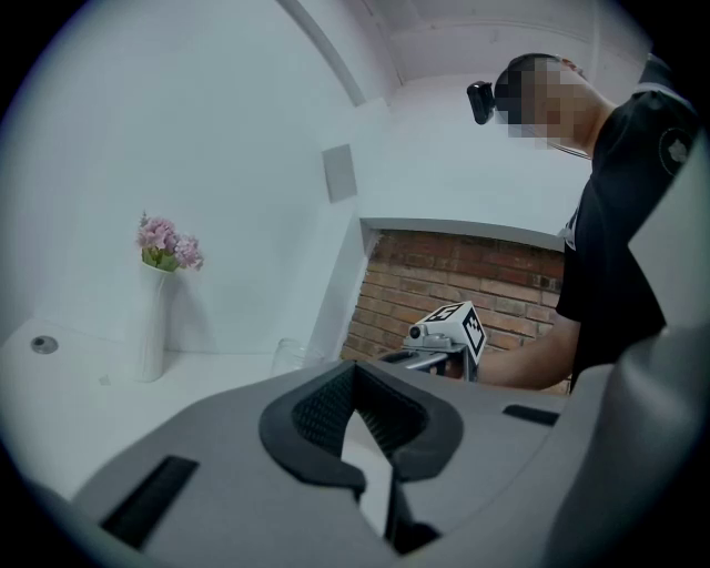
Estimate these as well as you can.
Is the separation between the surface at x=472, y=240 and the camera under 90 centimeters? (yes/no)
yes
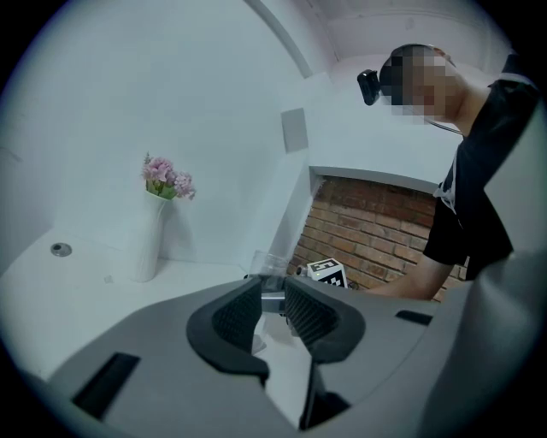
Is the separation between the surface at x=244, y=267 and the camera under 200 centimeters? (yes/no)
yes
